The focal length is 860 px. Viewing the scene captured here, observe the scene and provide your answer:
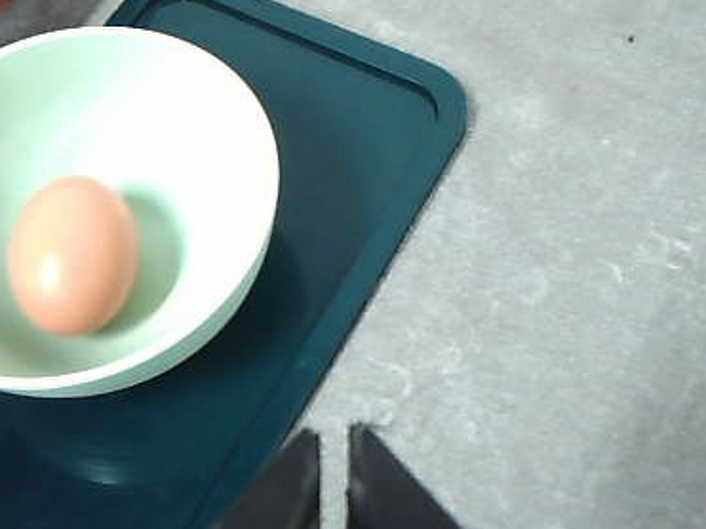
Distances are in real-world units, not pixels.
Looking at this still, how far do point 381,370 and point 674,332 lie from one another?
0.104m

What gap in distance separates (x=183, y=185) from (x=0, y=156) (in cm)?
6.5

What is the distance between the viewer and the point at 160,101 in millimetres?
309

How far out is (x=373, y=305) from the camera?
317mm

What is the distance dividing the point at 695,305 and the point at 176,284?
187 mm

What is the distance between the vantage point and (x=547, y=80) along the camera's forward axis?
1.177 ft

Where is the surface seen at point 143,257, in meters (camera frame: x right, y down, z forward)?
(-0.077, -0.002, 0.316)

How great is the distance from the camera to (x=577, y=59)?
36.3 cm

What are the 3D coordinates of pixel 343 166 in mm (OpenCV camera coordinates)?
(-4, -39, 341)

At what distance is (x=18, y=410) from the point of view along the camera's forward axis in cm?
30.0

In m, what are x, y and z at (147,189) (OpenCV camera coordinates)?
(-0.079, -0.029, 0.327)

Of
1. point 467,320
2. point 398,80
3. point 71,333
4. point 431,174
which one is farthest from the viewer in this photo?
point 398,80

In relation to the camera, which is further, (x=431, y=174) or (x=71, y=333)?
(x=431, y=174)

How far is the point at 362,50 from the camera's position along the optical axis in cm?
36.0

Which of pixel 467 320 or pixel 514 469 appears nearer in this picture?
pixel 514 469

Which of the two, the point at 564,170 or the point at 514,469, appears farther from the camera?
the point at 564,170

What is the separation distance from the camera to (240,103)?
0.286m

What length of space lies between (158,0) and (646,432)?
0.269m

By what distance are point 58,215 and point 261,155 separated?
0.070 m

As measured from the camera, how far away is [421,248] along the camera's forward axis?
32.7 centimetres

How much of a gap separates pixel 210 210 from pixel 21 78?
8.0cm

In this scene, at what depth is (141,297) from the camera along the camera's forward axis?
1.018 ft

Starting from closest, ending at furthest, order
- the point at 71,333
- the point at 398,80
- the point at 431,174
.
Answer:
the point at 71,333
the point at 431,174
the point at 398,80
